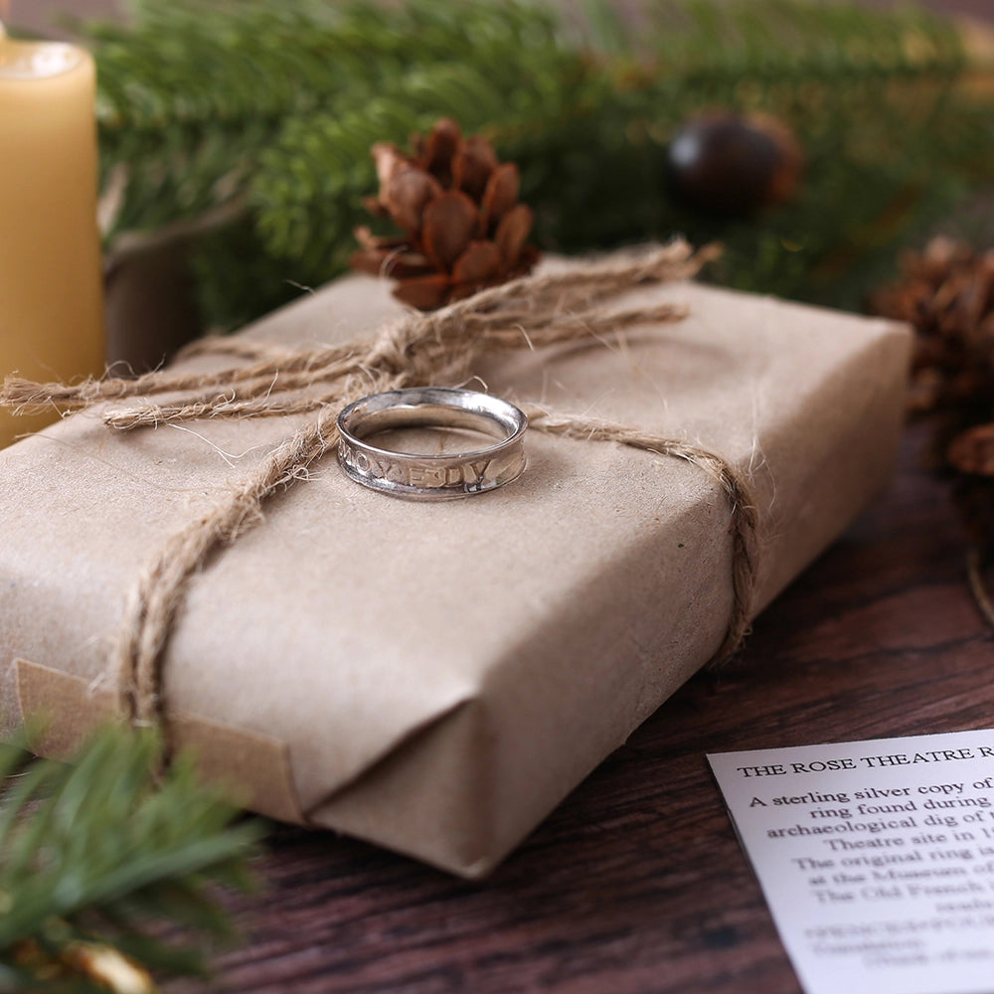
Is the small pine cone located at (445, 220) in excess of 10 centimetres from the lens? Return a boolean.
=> True
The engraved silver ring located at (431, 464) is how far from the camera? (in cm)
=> 21.0
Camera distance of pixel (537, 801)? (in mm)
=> 195
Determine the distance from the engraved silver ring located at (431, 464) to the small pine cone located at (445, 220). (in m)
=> 0.049
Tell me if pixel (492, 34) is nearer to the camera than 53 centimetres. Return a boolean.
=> True
